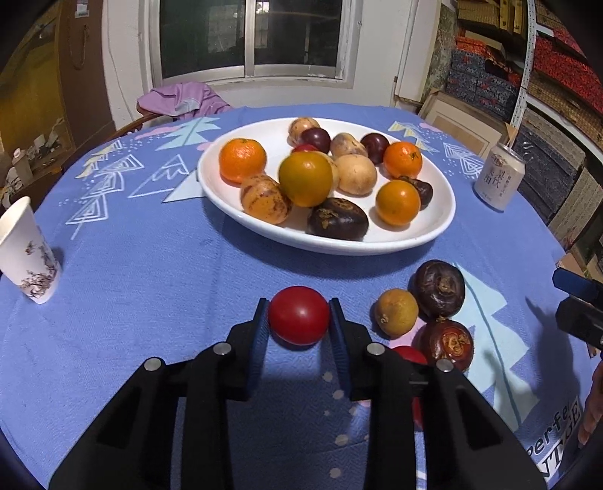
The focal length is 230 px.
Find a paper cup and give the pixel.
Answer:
(25, 252)

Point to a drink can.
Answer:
(497, 176)

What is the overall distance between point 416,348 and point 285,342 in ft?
0.257

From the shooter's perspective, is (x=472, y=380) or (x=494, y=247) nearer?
(x=472, y=380)

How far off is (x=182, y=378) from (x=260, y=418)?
0.184 feet

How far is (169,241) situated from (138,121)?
3.156 ft

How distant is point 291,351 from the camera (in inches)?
4.82

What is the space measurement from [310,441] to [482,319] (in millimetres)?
155

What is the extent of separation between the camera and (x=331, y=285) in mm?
154

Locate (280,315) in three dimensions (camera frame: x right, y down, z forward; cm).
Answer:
(-0.8, 3.2, 10.7)

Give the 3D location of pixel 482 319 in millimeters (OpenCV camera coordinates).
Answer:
(148, 57, 136)

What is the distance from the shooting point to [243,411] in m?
0.097

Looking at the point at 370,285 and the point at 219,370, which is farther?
the point at 370,285

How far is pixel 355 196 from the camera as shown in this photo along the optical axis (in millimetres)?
213

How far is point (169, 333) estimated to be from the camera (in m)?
0.122

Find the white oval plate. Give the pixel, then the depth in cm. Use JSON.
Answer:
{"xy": [433, 230], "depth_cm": 14.5}

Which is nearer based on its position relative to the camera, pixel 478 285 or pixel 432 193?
pixel 478 285

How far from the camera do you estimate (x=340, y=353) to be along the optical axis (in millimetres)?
87

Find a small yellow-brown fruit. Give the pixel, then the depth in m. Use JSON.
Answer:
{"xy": [396, 311], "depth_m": 0.119}

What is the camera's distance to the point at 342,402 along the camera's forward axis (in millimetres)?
103

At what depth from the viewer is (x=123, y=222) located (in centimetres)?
18.6

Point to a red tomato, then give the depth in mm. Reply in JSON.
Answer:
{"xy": [298, 314], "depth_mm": 104}
